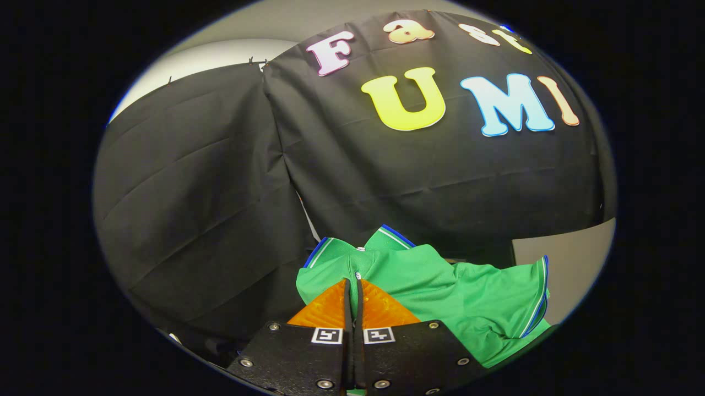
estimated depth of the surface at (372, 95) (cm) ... 62.7
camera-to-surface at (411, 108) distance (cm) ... 60.3
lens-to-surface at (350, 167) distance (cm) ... 77.0
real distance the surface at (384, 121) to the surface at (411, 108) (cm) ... 12.8
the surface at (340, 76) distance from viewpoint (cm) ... 61.6
